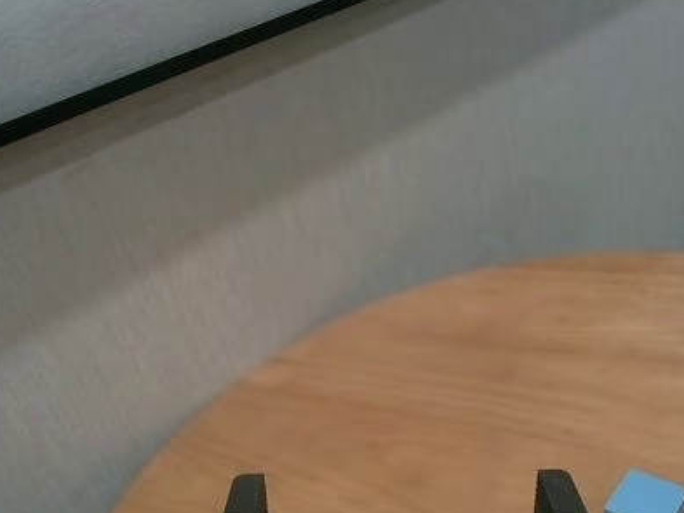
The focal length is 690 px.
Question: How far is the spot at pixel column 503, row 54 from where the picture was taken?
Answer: approx. 0.708 meters

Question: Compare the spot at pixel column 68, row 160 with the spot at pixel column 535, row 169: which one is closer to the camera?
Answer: the spot at pixel column 68, row 160

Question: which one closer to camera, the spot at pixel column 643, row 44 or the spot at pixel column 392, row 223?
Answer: the spot at pixel column 392, row 223

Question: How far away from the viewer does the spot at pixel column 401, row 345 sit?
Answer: approx. 0.536 meters

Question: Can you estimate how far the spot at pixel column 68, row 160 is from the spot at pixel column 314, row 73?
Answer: approx. 0.208 meters

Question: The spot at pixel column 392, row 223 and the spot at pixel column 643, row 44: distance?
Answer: approx. 0.488 meters

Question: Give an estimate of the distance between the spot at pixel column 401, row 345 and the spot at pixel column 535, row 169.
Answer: approx. 0.346 meters

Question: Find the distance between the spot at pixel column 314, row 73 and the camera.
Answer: approx. 0.555 meters

